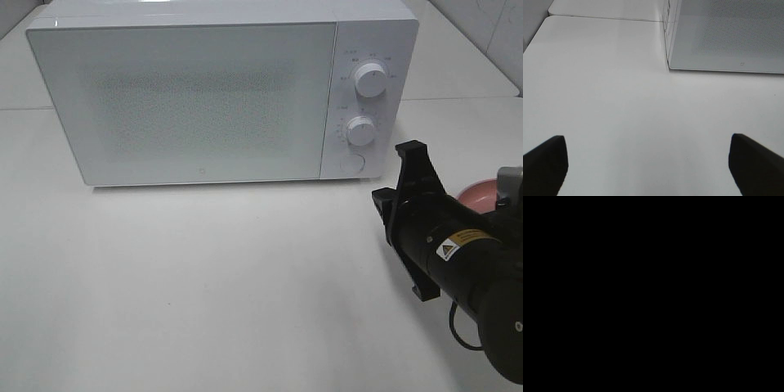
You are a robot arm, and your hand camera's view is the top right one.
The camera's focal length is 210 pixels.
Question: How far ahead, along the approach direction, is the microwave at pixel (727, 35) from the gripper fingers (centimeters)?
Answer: 34.8 centimeters ahead.

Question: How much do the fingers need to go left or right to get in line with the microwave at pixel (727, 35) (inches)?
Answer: For the microwave at pixel (727, 35): 6.5 inches to the right.

